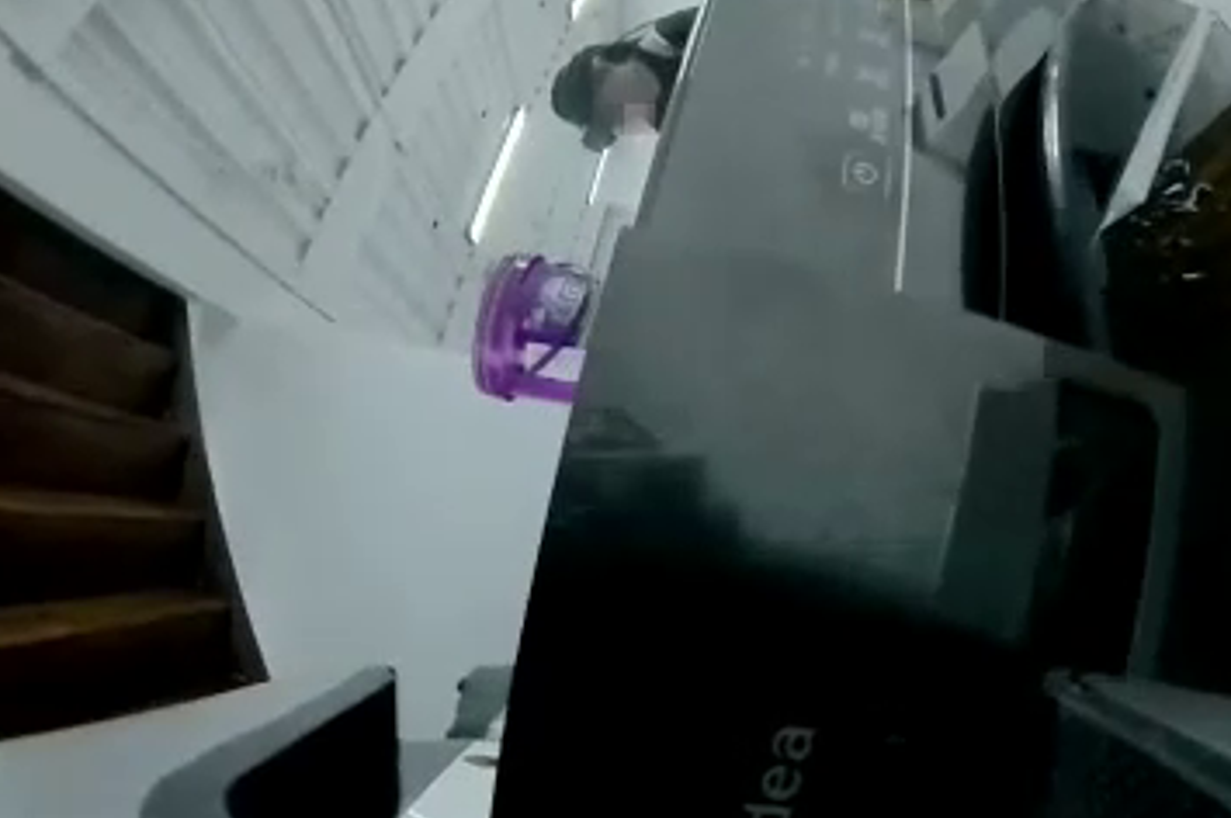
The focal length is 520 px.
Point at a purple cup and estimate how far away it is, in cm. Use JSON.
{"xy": [532, 327], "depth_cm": 49.5}
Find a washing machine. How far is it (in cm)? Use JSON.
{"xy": [788, 206], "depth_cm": 17.5}
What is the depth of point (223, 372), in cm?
142.0
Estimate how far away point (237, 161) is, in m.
1.521
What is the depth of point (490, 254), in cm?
449.5
